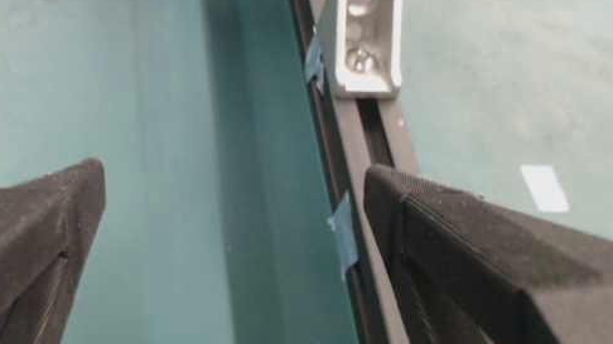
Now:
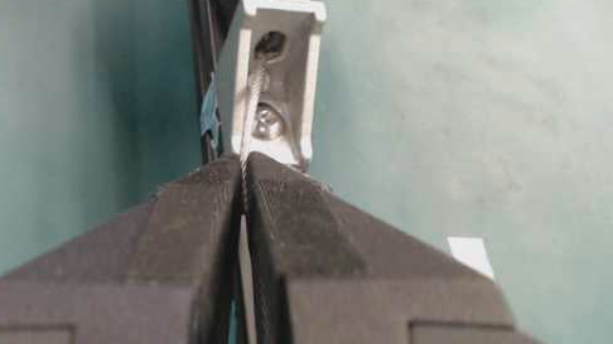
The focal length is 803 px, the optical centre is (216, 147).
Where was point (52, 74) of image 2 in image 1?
[177, 50]
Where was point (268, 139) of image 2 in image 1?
[363, 73]
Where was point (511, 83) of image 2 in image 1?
[568, 44]
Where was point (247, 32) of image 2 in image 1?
out of view
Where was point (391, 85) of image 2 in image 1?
[462, 48]
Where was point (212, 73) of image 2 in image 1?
[313, 27]
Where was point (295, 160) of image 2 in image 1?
[388, 89]
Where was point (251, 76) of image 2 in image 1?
[347, 25]
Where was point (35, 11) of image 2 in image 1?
[158, 3]
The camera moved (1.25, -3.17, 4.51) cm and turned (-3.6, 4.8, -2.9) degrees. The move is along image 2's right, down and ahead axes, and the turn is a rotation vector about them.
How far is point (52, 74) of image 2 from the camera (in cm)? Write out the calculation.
Match in image 1: (177, 50)
Lens distortion: small
Corrected for the turn = (177, 50) rotated by (3.6, -4.8, 2.9) degrees = (115, -6)
Disparity in y = -6 - 74 = -80 px
Pixels from centre = -6 - 147 = -153 px
Depth = (focal length × move down - pixels from centre × move ahead) / disparity = (803 × (-3.17) - (-153) × 4.51) / (-80) = (-2545.51 - (-690.03)) / (-80) = -1855.48 / (-80) = 23.2 cm
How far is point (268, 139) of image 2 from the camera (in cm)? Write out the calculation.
Match in image 1: (363, 73)
Lens distortion: small
Corrected for the turn = (363, 73) rotated by (3.6, -4.8, 2.9) degrees = (300, 29)
Disparity in y = 29 - 139 = -110 px
Pixels from centre = 29 - 147 = -118 px
Depth = (focal length × move down - pixels from centre × move ahead) / disparity = (803 × (-3.17) - (-118) × 4.51) / (-110) = (-2545.51 - (-532.18)) / (-110) = -2013.33 / (-110) = 18.3 cm
